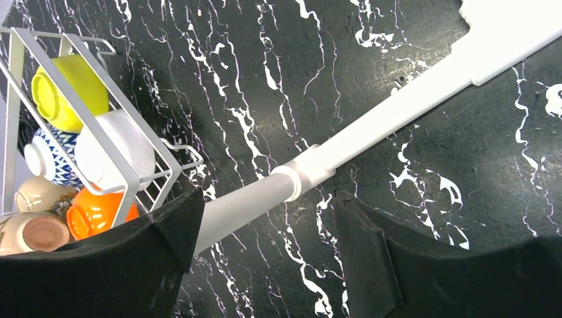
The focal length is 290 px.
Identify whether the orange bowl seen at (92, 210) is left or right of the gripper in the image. left
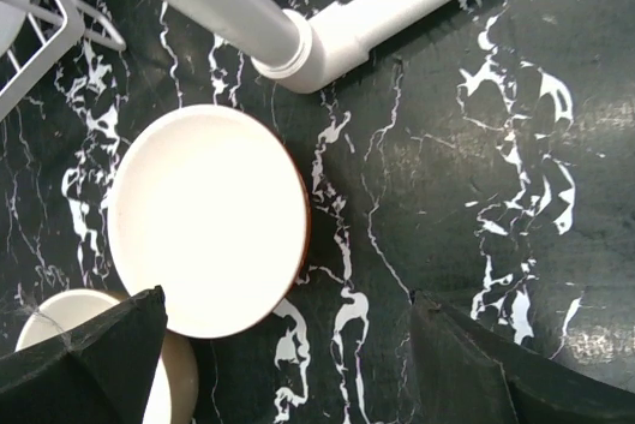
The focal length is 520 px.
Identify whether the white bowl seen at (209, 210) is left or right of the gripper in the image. left
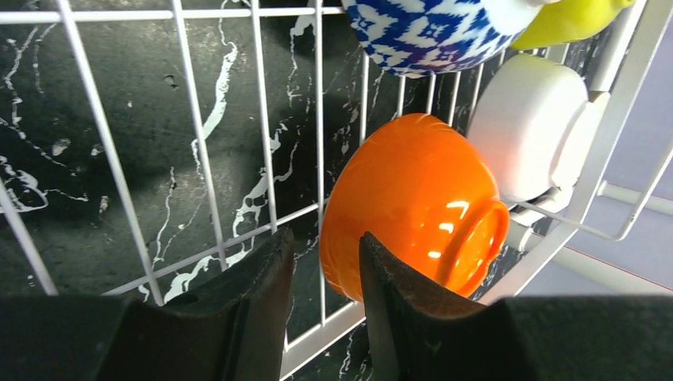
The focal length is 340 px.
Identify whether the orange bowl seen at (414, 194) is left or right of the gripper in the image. right
